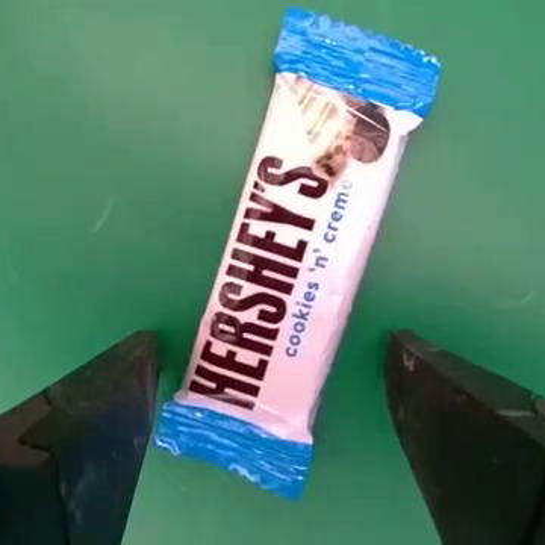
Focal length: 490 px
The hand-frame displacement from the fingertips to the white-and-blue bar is 0.2 in right, 1.0 in up and 0.0 in back.
